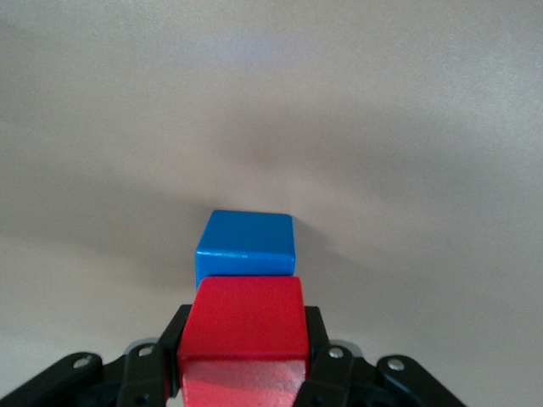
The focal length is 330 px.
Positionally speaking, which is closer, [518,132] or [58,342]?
[518,132]

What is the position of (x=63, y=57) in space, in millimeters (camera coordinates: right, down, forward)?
(-109, -77, 169)

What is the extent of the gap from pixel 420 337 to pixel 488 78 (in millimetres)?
180

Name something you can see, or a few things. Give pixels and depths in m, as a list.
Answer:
- blue cube (247,242): 0.171 m
- red block (243,326): 0.129 m

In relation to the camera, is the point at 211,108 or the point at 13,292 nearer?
the point at 211,108

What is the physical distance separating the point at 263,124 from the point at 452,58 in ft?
0.338

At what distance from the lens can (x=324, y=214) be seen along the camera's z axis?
203 millimetres

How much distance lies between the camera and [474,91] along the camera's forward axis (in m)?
0.173

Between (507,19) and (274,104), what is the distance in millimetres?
121

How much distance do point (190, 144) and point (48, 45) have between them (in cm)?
8.5

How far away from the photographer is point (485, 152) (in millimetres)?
186

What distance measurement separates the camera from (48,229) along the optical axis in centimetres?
21.0

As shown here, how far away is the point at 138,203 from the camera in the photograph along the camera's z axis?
0.663 ft

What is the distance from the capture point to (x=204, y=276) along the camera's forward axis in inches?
6.53

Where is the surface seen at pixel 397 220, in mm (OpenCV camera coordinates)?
(77, 10, 204)

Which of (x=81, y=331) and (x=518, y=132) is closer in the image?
(x=518, y=132)

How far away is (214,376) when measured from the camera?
0.119m

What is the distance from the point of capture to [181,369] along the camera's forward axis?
11.8 cm
